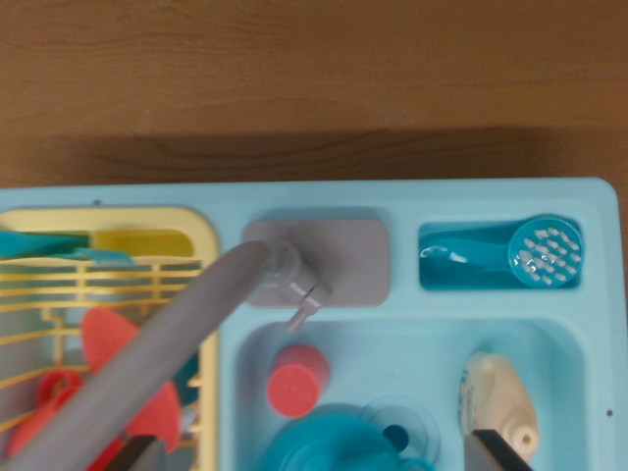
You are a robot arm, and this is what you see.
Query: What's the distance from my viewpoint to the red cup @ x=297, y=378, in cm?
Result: approximately 34.9 cm
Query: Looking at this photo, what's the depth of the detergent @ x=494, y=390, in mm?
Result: approximately 335 mm
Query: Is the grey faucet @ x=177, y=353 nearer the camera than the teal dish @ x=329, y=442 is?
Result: yes
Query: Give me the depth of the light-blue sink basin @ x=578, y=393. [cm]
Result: approximately 35.0 cm
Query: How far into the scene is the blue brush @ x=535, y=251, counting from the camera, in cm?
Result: approximately 33.4 cm
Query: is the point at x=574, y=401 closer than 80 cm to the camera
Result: yes
